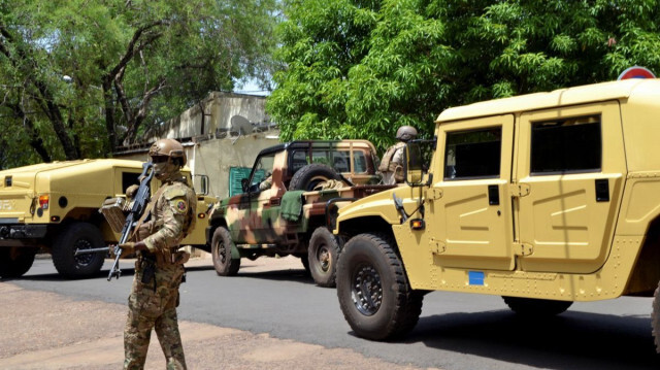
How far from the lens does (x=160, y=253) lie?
5238mm

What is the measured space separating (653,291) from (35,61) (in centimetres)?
2204

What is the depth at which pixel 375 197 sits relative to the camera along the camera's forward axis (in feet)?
24.8

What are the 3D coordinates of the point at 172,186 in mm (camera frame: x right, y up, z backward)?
(-1025, -7, -5344)

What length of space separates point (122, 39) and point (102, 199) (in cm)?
1235

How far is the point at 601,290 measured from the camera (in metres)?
5.59

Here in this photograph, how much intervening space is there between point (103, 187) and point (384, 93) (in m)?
5.45

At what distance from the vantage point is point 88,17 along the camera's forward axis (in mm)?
25297

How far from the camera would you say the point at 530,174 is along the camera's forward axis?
20.0 feet

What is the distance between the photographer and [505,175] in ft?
20.4

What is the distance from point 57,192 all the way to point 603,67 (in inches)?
382

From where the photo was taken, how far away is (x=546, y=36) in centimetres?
1485

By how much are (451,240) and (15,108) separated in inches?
907

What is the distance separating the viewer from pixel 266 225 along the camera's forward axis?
1302 centimetres

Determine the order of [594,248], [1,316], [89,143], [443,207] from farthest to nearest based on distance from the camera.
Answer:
[89,143] → [1,316] → [443,207] → [594,248]

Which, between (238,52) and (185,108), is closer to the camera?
(238,52)

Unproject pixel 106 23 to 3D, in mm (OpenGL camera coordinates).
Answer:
(-6956, 5044, -25531)

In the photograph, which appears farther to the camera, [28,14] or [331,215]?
[28,14]

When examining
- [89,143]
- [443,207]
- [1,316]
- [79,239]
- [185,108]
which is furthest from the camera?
[185,108]

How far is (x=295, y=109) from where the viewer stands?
19.4 meters

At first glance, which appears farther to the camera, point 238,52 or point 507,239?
point 238,52

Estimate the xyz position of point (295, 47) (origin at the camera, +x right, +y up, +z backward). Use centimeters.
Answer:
(-82, 324, -1934)

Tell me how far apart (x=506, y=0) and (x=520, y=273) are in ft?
31.7
